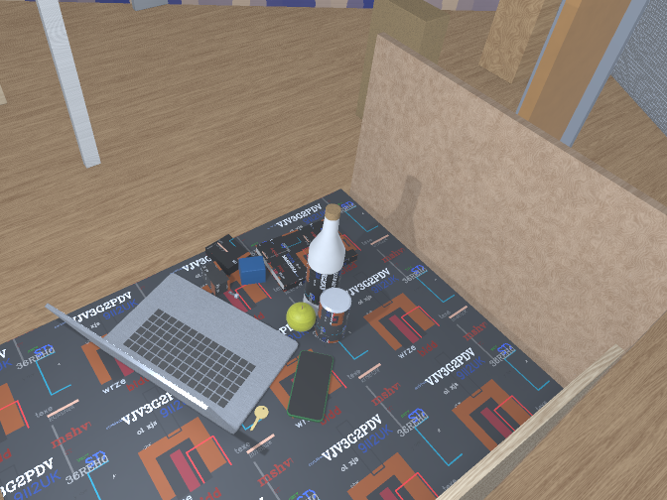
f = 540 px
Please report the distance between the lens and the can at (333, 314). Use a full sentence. By my estimate, the can at (333, 314) is 110.6 centimeters from the camera.
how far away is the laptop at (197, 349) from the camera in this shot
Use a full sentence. Measured from the camera, the laptop at (197, 349) is 112.6 centimeters away.
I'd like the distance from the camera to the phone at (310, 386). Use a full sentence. The camera's distance to the phone at (310, 386) comes out to 110.5 centimeters.
